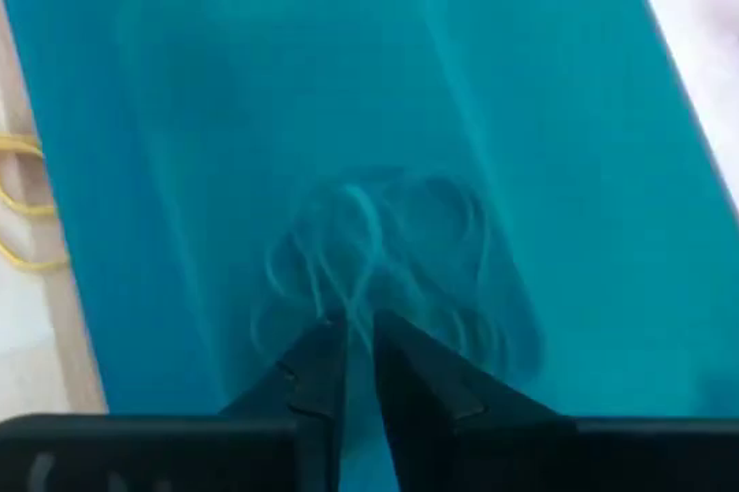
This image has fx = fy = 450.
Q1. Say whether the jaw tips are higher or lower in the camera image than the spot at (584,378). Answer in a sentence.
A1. The jaw tips are higher in the camera image.

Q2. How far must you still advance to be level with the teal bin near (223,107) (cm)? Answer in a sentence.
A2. In the gripper's forward direction, the gap from the tips to the teal bin measures 7.2 cm.

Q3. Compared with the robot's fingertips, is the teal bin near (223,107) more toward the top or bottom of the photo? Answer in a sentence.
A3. The teal bin near (223,107) is nearer the top of the photo than the robot's fingertips.

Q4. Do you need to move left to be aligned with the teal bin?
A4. yes

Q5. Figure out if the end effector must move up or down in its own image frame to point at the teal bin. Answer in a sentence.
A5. For the jaws to point directly at the teal bin, the camera frame direction is up.

